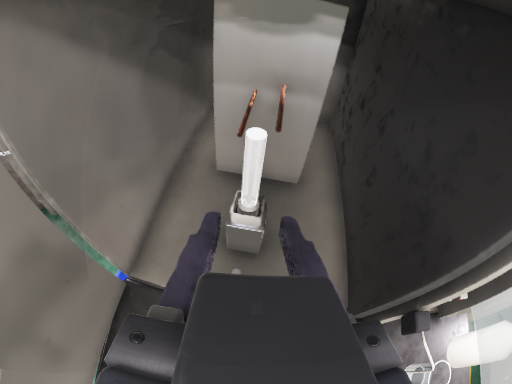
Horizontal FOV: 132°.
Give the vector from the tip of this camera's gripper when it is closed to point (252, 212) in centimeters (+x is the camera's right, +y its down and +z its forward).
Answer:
(0.0, 0.2, 11.4)

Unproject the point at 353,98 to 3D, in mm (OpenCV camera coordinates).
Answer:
(215, -206, 429)

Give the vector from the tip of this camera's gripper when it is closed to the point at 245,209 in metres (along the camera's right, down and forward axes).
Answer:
(-0.009, -0.002, 0.111)

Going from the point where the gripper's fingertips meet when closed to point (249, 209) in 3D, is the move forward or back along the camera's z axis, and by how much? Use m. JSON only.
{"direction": "forward", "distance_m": 0.111}

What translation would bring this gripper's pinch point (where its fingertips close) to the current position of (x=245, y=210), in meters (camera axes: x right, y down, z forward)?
(-0.009, -0.001, 0.111)

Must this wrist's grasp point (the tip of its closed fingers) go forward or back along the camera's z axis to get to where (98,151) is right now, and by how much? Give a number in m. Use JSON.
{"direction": "forward", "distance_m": 0.036}

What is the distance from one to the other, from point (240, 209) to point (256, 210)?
0.02 meters

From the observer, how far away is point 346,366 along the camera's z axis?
2.5 centimetres

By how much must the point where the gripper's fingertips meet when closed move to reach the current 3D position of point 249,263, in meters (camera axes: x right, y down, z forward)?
(-0.006, 0.088, 0.172)

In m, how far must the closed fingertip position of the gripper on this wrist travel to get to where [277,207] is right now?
0.25

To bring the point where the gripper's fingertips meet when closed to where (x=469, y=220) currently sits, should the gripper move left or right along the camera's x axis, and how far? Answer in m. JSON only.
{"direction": "right", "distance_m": 0.172}

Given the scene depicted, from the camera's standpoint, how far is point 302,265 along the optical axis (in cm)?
10.6

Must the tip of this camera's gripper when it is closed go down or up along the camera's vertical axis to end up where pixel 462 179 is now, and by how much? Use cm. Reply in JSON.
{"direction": "up", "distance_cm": 3.5}

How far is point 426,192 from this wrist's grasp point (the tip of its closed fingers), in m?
0.18

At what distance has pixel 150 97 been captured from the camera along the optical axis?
28.6cm

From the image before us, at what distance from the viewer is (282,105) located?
0.827 feet

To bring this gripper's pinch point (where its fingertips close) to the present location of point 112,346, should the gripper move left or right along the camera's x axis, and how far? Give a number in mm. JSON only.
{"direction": "left", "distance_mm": 34}

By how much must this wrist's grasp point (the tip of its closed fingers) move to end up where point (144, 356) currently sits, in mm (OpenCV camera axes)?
(-24, 17, -126)
